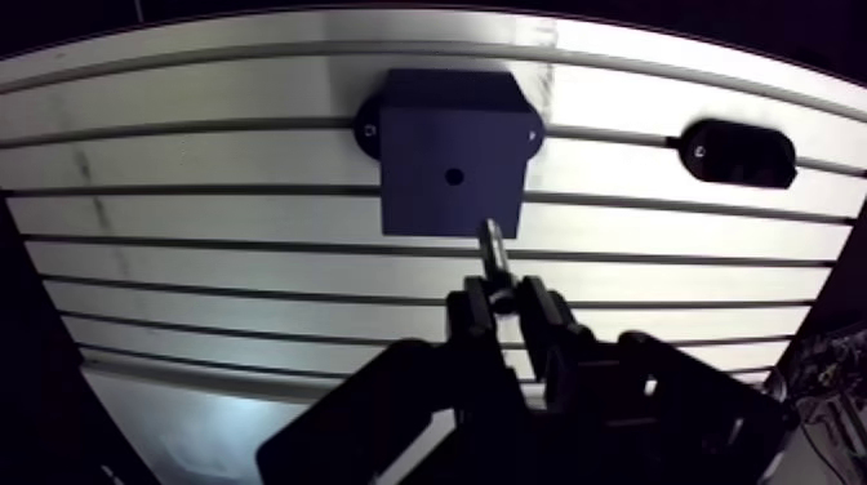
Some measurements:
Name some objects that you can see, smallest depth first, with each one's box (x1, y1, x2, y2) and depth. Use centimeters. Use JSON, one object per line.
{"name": "dark blue box", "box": [379, 70, 543, 237], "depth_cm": 24.0}
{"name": "black plastic part", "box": [676, 120, 796, 188], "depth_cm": 28.8}

